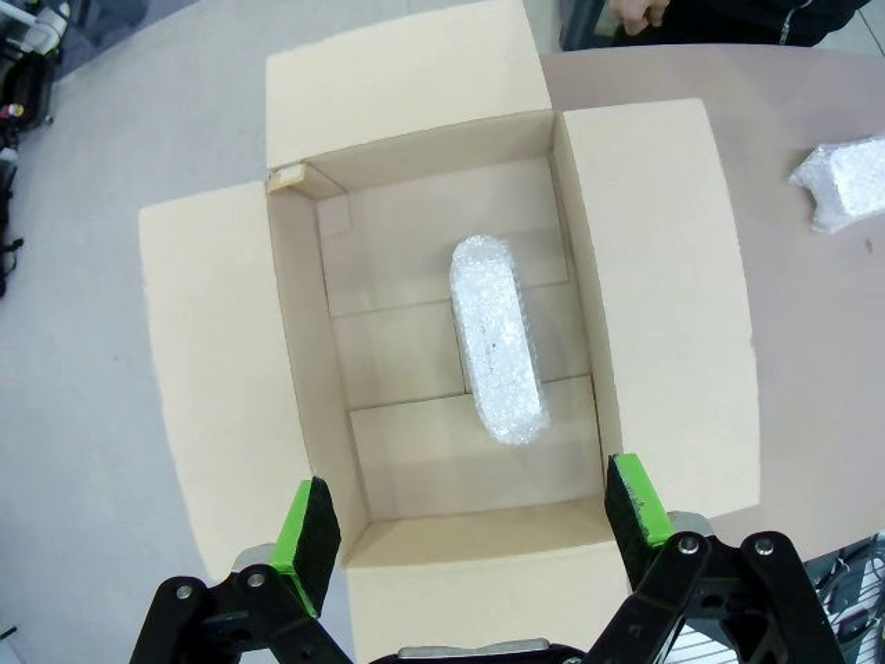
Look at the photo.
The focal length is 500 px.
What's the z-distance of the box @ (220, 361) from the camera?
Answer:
roughly 39.0 cm
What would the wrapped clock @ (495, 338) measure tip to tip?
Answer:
roughly 17.6 cm
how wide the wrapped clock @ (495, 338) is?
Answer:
roughly 5.3 cm
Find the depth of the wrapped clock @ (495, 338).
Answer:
roughly 39.3 cm
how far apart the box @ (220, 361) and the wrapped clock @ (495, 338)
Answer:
roughly 22.8 cm
